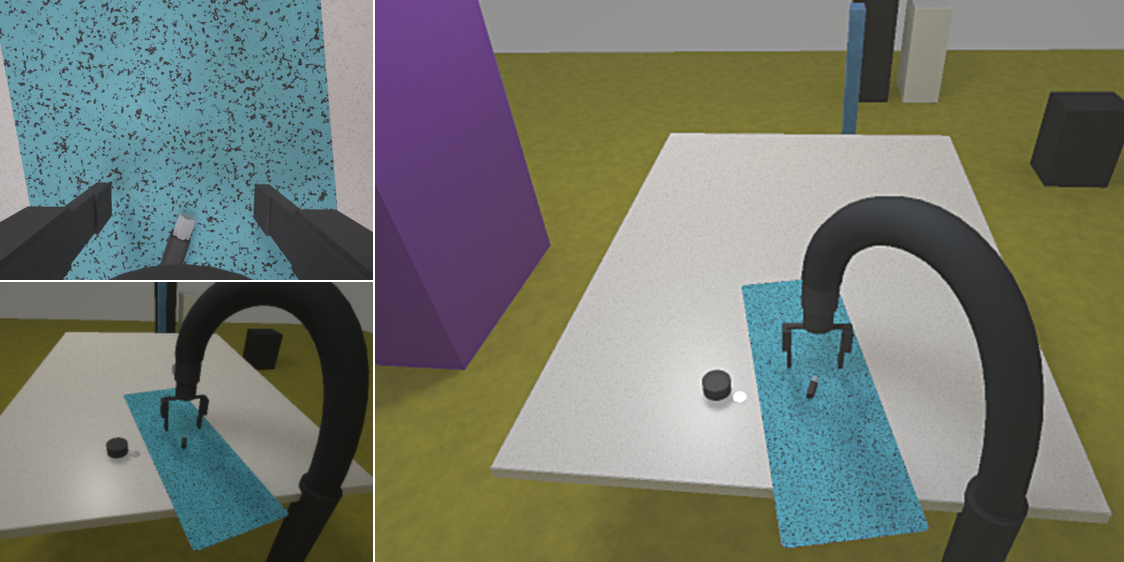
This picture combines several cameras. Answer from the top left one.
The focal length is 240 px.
What is the two-direction offset between the gripper axis and the plug located at (x=178, y=240)? Answer in centimeters.
Answer:
0.3 to the left, 3.2 down
So how far away from us is the plug located at (x=178, y=240) in this picture? Answer in centimeters. Leave out the unit.
Answer:
16.0
